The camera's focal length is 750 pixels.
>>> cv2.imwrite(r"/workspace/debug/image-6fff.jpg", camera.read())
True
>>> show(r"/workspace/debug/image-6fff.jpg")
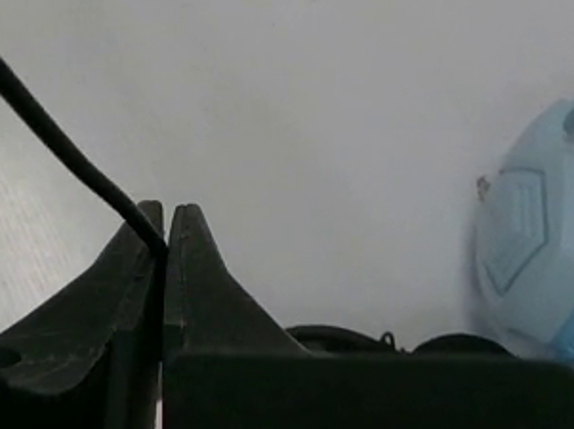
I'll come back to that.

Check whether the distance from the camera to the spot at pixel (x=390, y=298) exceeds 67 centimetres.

no

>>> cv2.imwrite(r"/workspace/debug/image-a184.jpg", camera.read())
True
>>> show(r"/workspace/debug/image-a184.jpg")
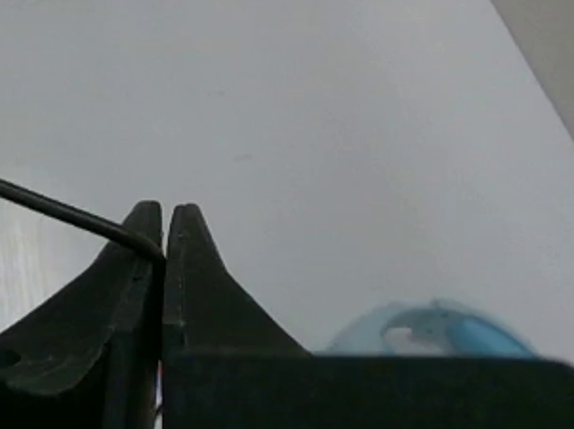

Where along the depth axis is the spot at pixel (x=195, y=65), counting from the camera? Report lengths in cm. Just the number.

62.6

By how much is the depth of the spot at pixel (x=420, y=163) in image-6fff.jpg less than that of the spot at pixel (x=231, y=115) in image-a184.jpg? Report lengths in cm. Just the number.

14.0

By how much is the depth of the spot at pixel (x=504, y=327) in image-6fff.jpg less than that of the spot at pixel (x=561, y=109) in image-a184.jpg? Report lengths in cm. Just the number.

31.3

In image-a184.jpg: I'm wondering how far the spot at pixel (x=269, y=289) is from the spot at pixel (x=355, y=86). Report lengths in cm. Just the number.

21.3

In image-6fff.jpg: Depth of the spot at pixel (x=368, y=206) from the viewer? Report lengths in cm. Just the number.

45.4

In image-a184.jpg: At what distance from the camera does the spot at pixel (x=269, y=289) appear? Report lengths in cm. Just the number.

55.5

